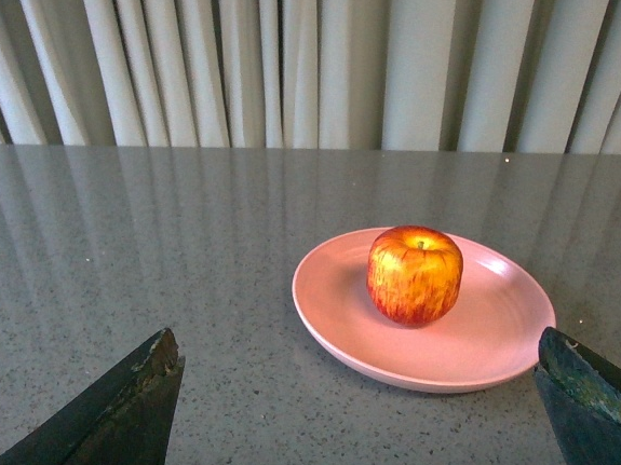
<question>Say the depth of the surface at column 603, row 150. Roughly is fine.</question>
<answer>Approximately 0.72 m.</answer>
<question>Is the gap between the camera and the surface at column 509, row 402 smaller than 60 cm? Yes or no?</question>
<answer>Yes.</answer>
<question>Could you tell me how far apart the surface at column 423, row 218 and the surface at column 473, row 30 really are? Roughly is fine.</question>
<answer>Close to 0.34 m.</answer>
